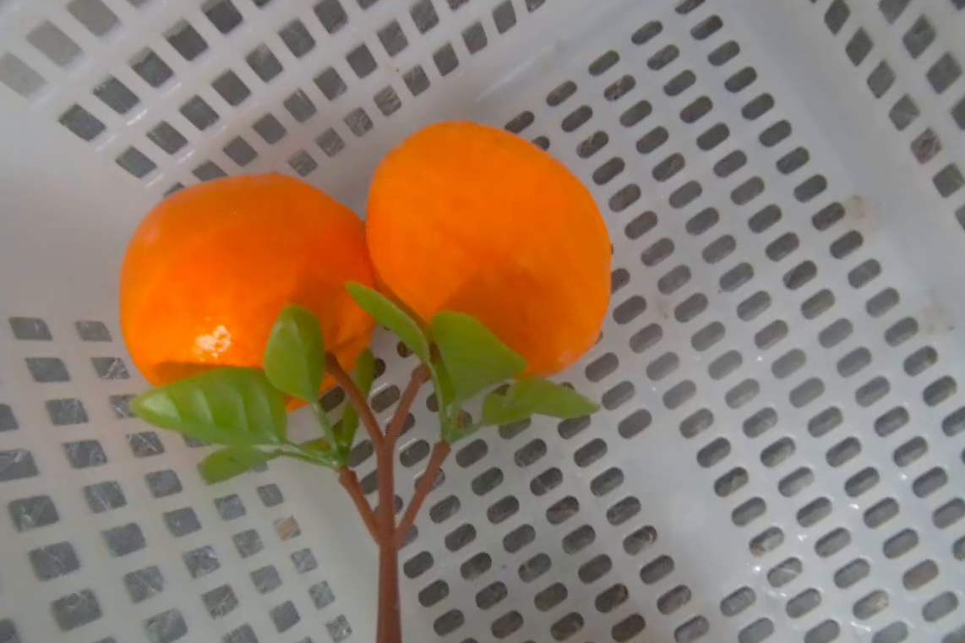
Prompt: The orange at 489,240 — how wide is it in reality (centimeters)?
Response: It measures about 4.1 centimeters.

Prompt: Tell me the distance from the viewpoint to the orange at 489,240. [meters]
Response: Estimated at 0.130 meters.

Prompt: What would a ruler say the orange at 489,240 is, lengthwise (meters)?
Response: Estimated 0.062 meters.

